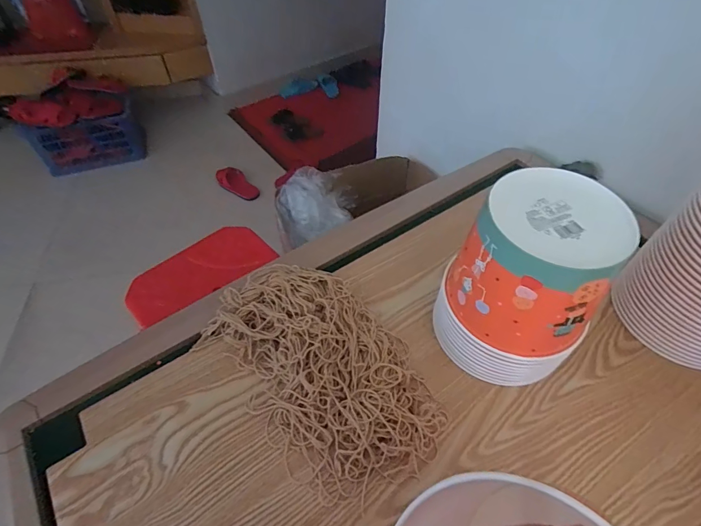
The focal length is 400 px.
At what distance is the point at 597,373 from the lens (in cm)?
47.7

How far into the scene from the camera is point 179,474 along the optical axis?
1.369 feet

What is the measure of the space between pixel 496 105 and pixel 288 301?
72.8 centimetres

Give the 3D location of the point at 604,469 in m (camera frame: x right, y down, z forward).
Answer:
(0.265, 0.216, 0.417)

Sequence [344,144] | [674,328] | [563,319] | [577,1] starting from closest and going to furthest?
[563,319] < [674,328] < [577,1] < [344,144]

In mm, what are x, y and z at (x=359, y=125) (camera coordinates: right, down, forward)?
(52, -813, 2356)

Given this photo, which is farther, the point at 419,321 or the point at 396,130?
the point at 396,130

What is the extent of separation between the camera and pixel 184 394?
18.60 inches

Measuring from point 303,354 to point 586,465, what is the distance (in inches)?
12.68

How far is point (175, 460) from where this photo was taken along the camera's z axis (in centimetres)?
42.5

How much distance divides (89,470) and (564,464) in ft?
1.65

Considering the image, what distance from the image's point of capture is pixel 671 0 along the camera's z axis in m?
0.68

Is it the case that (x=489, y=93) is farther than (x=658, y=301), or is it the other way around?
(x=489, y=93)

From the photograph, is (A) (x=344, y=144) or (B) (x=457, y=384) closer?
(B) (x=457, y=384)

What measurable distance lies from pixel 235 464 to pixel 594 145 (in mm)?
894

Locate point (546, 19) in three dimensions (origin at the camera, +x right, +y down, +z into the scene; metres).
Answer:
(0.383, -0.476, 0.782)

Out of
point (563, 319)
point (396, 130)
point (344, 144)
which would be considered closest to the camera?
point (563, 319)

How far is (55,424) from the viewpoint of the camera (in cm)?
47.3

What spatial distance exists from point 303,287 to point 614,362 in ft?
1.28

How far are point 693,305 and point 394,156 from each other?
2.593 feet

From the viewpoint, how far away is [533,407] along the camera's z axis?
45.9 cm

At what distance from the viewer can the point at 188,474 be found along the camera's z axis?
1.370 ft

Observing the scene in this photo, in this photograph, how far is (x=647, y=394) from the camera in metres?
0.46
